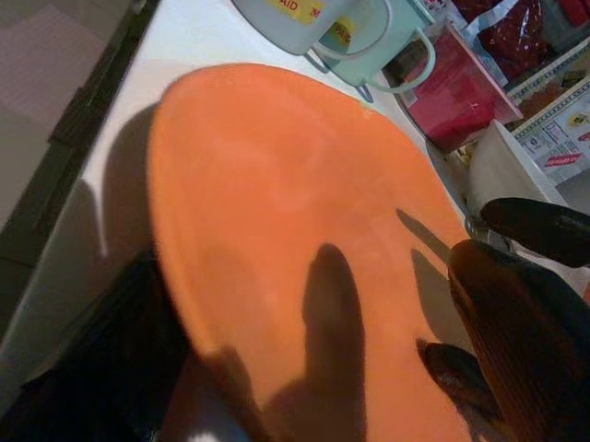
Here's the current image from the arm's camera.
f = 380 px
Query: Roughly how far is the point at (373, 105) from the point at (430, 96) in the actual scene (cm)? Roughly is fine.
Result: Approximately 9 centimetres.
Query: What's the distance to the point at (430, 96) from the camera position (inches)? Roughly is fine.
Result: Approximately 16 inches.
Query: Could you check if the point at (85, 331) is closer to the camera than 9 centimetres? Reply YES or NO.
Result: YES.
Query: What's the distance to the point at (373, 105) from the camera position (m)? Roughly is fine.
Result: Approximately 0.35 metres.
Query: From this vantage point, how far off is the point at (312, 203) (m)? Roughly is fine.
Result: Approximately 0.15 metres.
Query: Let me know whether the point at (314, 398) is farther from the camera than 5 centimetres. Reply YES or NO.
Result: YES.
